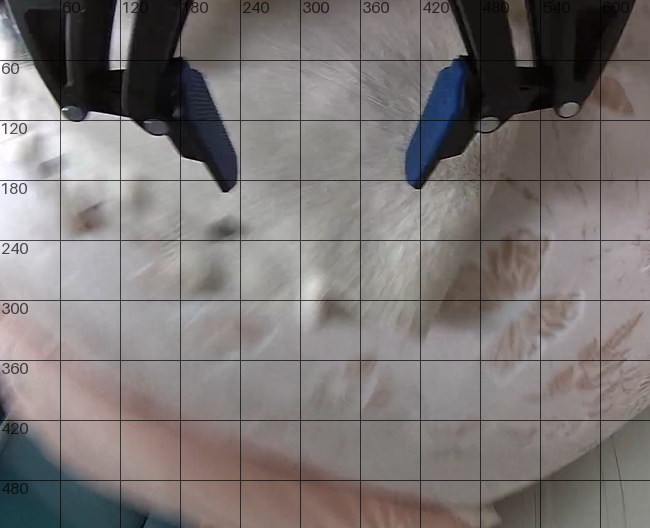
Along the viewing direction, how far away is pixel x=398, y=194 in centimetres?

Maybe 16.4cm.

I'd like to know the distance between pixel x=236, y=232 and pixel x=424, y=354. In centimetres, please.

Best guess: 16.7cm.

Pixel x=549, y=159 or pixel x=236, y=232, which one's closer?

Pixel x=549, y=159 is closer.

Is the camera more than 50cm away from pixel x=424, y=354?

no

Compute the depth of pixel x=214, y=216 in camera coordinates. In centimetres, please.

Maybe 20.3cm.

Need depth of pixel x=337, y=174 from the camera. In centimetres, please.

The camera is 16.8cm from pixel x=337, y=174.

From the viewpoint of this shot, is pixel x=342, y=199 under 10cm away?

no

